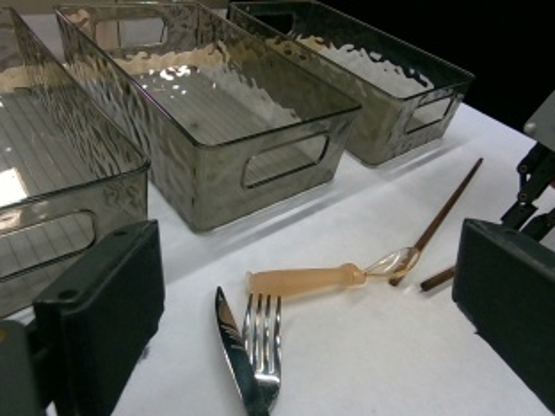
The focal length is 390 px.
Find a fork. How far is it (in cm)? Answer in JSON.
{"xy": [258, 331], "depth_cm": 23.0}
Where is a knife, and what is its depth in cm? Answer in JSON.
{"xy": [235, 352], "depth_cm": 20.9}
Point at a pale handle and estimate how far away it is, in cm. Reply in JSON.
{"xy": [280, 281], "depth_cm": 24.8}
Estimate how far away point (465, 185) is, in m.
0.39
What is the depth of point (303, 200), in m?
0.33
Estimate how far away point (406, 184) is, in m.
0.38
